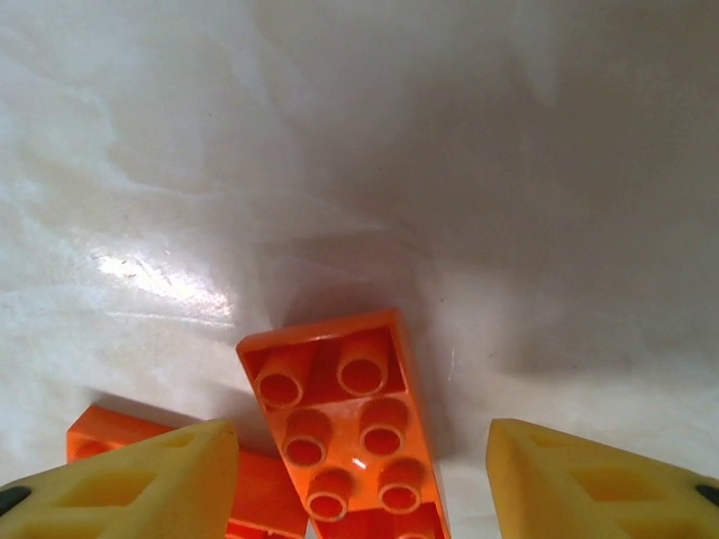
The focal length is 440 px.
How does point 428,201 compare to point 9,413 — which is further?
point 9,413

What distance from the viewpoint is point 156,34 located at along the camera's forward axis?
0.081 metres

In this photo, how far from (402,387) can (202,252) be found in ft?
0.172

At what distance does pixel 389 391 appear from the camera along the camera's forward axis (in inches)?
3.39

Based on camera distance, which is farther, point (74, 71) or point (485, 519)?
point (485, 519)

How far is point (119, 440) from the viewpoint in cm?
11.3

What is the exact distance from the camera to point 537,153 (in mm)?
85

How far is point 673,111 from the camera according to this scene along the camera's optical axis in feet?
0.262

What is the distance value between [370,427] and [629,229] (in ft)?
0.215

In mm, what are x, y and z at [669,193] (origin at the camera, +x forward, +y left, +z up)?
(86, -61, 16)

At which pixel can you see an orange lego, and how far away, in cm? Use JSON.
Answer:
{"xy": [336, 393], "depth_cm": 8.8}

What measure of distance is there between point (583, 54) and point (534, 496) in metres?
0.076

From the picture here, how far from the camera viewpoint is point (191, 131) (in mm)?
88

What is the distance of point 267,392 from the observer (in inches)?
3.41

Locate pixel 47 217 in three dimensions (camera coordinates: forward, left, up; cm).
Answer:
(9.7, 6.9, 1.3)

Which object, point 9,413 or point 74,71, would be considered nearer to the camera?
point 74,71

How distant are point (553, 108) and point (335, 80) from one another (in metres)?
0.041

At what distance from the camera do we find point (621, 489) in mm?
71
